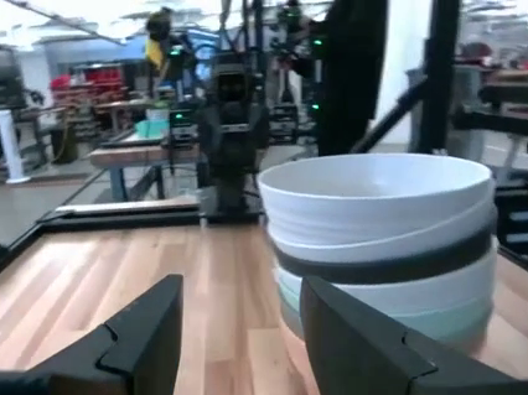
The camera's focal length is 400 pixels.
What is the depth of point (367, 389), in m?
0.072
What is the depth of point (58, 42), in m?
4.765
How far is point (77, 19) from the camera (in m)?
4.697
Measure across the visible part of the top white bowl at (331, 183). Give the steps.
Actual size ≈ 13.5 cm
Edges: (264, 207), (492, 183)
Size in the image = sqrt((492 - 264)^2 + (207 - 183)^2) = 229 px
